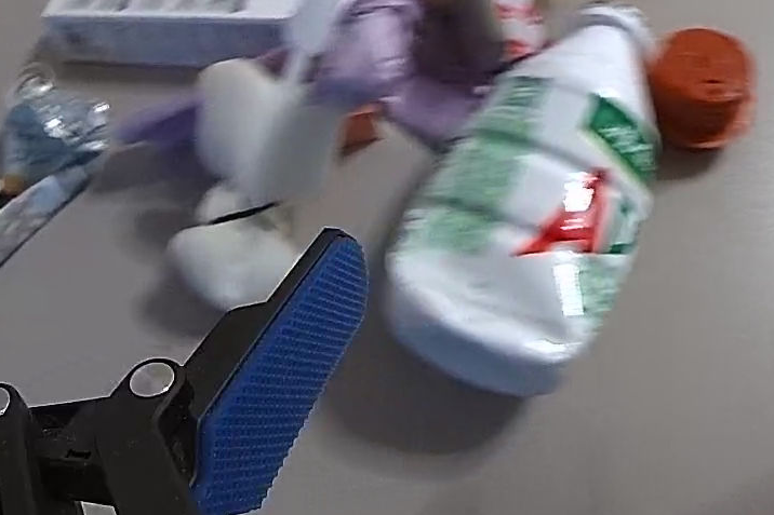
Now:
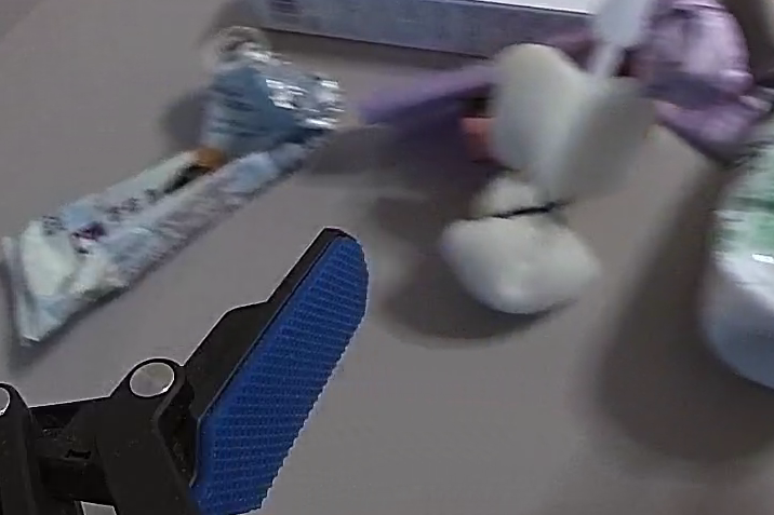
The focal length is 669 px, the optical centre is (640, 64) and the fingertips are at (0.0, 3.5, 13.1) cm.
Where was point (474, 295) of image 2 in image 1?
[200, 296]
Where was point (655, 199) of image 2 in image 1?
[380, 194]
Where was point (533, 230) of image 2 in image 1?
[239, 234]
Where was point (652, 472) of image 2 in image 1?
[376, 467]
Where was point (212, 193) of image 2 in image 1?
[16, 216]
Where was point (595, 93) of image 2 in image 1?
[286, 100]
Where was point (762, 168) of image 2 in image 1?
[450, 164]
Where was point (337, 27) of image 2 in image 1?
[118, 54]
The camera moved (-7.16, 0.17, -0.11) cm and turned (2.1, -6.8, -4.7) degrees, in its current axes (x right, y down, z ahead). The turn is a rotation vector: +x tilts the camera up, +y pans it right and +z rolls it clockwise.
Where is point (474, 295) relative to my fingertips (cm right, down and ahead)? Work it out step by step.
Same point in image 1: (200, 296)
Lens distortion: too large to triangulate
Depth ≈ 17.5 cm
Right of the camera ≈ -4.7 cm
Down from the camera ≈ 6.5 cm
Offset = (right, down, depth) − fingertips = (-4.7, 6.5, 17.5) − (0.0, 3.5, 13.1) = (-4.7, 3.0, 4.4) cm
Would closing now pinch that exact spot? no
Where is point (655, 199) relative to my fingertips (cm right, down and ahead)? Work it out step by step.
Same point in image 1: (380, 194)
Lens distortion: too large to triangulate
Depth ≈ 22.0 cm
Right of the camera = (x − centre x) × depth / focal length = (655 − 640) × 22.0 / 669 = 0.5 cm
Down from the camera = (y − centre y) × depth / focal length = (199 − 64) × 22.0 / 669 = 4.4 cm
Offset = (right, down, depth) − fingertips = (0.5, 4.4, 22.0) − (0.0, 3.5, 13.1) = (0.5, 0.9, 8.9) cm
Would closing now pinch that exact spot? no
